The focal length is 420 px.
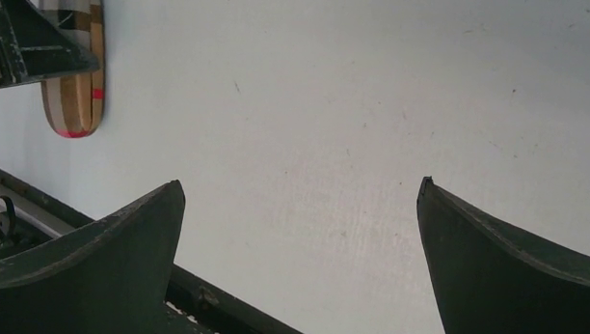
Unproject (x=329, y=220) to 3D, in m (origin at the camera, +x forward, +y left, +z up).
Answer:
(0.290, -0.024, -0.037)

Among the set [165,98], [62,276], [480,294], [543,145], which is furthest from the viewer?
[165,98]

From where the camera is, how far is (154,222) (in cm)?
12.1

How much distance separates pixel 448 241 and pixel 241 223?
0.233 m

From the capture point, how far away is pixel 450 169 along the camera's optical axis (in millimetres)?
241

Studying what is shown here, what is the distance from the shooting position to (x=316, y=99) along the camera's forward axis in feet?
0.920

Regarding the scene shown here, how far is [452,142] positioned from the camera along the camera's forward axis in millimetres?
238

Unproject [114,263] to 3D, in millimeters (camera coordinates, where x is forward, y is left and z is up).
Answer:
(96, 41, -22)

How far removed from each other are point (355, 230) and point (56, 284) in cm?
22.3

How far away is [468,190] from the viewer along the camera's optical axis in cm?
23.7

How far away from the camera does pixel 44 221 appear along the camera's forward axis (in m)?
0.480

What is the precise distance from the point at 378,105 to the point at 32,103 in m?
0.417

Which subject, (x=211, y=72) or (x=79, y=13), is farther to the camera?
(x=79, y=13)

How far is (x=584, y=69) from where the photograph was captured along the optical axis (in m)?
0.198

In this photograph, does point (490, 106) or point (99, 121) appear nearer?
point (490, 106)

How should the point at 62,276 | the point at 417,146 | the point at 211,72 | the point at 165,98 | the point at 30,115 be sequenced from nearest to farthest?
the point at 62,276 < the point at 417,146 < the point at 211,72 < the point at 165,98 < the point at 30,115

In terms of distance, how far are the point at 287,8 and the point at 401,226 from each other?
164mm

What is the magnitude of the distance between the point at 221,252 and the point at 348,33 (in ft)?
0.667

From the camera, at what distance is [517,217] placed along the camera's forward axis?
226 millimetres

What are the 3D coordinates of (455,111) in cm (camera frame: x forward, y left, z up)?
(23.4, -9.2, 3.2)

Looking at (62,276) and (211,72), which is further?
(211,72)

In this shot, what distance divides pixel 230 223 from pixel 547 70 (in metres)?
0.243

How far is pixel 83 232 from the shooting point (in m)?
0.100
